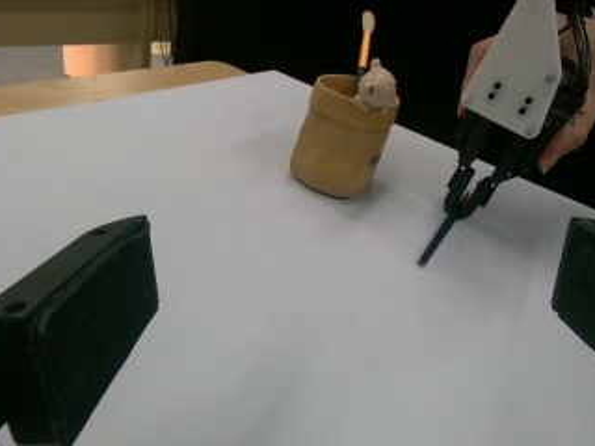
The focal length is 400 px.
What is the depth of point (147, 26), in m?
1.67
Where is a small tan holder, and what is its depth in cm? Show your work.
Pixel: (343, 132)
Edges: (324, 191), (354, 101)
Span in the image = sqrt((354 - 324)^2 + (191 - 101)^2) = 95 px
Actual span ≈ 7.2 cm
Depth = focal length * actual span / span in the image = 400 * 7.2 / 95 = 30.3 cm
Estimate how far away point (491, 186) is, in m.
0.33
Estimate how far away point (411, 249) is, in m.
0.29
